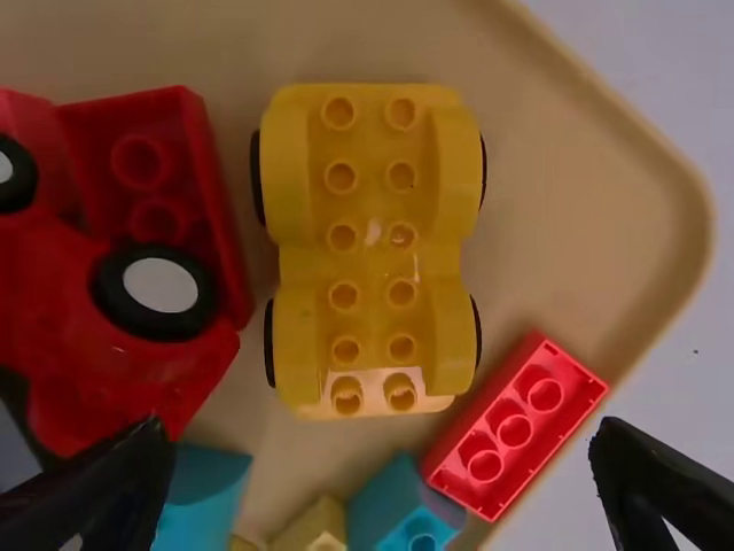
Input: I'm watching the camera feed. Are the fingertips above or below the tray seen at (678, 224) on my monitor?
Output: In the frame, the fingertips are below the tray seen at (678, 224).
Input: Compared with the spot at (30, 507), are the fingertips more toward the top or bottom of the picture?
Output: The fingertips are nearer the top of the picture than the spot at (30, 507).
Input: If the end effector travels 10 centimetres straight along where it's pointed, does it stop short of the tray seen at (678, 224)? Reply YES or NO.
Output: NO.
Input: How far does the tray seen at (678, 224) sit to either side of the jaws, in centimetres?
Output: Should be 10.5 centimetres right.
